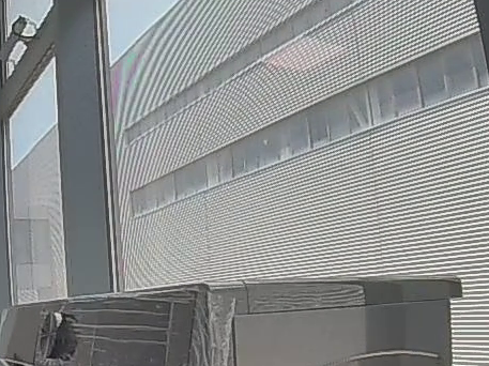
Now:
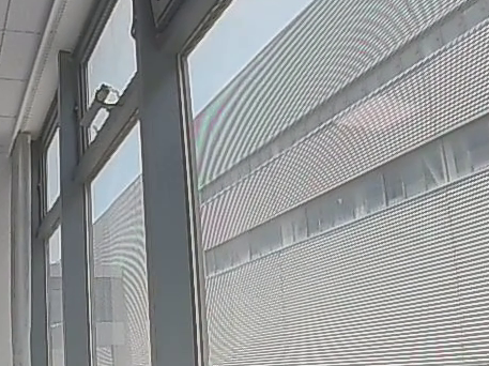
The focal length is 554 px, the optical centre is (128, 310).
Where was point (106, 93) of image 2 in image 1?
[23, 26]
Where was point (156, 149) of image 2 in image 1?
[72, 83]
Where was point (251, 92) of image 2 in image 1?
[178, 33]
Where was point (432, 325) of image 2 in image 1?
[335, 249]
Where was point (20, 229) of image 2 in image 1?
out of view
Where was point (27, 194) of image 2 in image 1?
out of view
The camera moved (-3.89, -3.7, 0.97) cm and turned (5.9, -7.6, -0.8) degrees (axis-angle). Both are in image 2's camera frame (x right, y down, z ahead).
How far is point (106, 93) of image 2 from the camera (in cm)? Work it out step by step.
Same point in image 1: (23, 26)
Lens distortion: too large to triangulate
Depth ≈ 291.3 cm
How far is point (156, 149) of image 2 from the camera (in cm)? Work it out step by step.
Same point in image 1: (72, 83)
Lens distortion: too large to triangulate
Depth ≈ 212.4 cm
